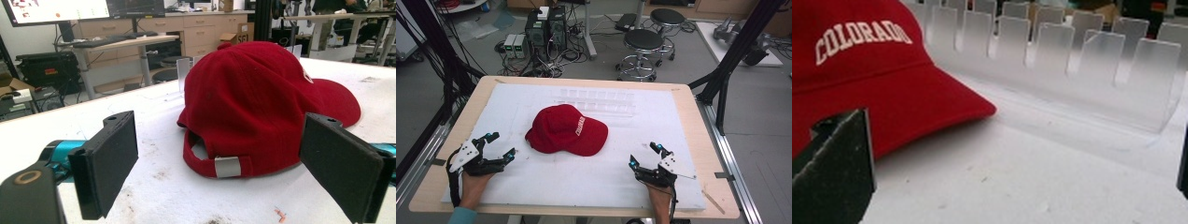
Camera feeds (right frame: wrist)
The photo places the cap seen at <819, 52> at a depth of 27 cm.
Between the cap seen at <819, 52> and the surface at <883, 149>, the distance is 10 cm.
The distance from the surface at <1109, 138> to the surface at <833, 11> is 23 cm.
